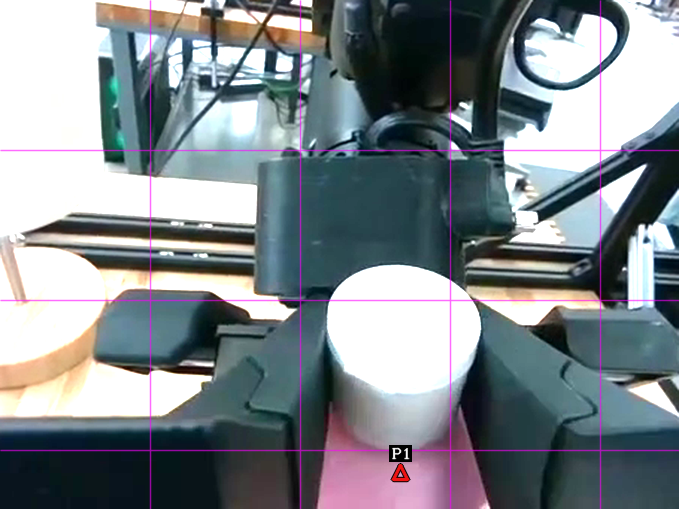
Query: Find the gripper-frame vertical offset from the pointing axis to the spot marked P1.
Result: down by 16 mm
